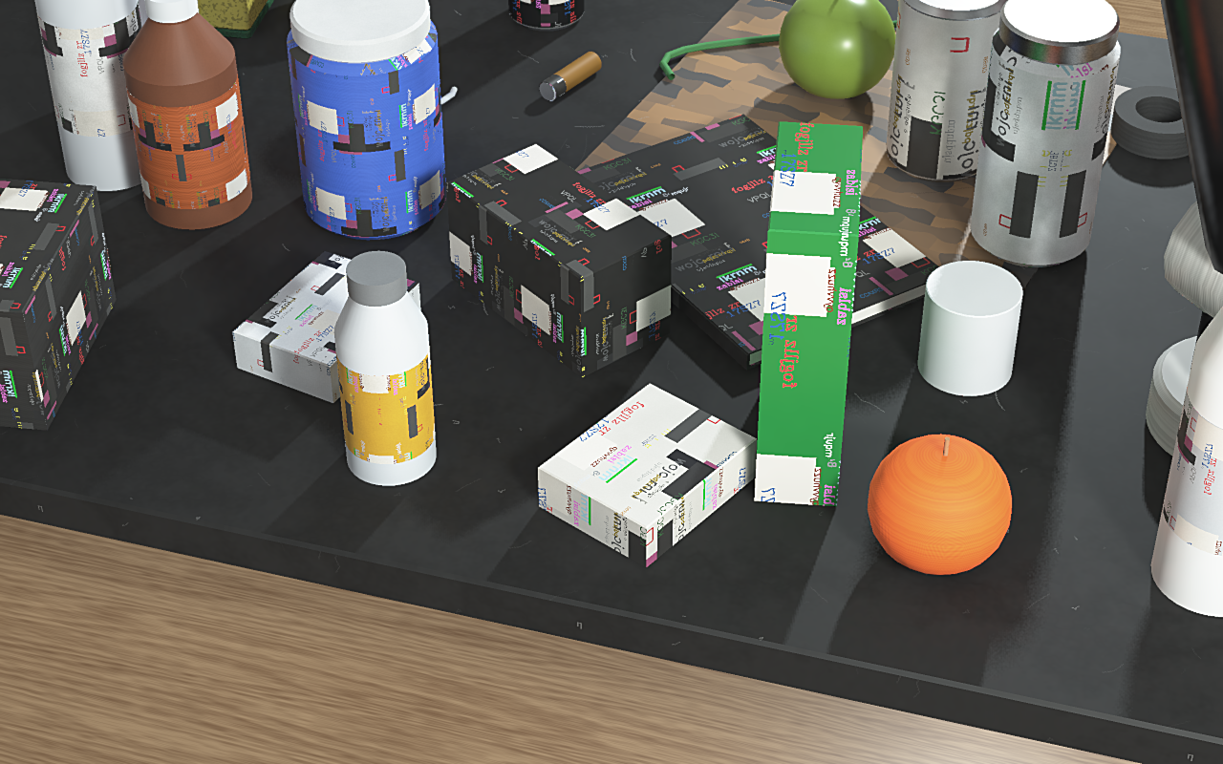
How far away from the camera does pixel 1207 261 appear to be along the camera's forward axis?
1131 mm

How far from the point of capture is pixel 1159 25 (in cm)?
284.6

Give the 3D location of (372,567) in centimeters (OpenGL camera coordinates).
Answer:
(-12.2, -9.5, -113.4)

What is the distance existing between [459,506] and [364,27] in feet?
0.981

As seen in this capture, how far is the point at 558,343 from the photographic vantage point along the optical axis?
4.101 feet

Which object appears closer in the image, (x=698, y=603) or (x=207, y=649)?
(x=698, y=603)

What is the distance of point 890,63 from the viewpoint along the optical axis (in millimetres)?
1454

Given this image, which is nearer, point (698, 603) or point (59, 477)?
point (698, 603)

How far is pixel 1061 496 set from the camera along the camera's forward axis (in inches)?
45.96

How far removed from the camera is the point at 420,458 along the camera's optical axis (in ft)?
3.850

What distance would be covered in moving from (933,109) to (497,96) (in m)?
0.300

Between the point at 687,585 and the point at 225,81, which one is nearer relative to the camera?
the point at 687,585

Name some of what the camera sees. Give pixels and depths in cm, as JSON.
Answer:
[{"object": "jar", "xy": [367, 115], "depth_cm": 129.0}, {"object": "box", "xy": [647, 474], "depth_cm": 113.9}]

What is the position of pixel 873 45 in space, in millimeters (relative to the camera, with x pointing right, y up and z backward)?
(169, 217, -1432)

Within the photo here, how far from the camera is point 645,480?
1.135m

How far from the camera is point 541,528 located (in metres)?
1.149

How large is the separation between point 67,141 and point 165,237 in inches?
3.71

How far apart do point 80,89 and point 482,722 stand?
2.501 ft
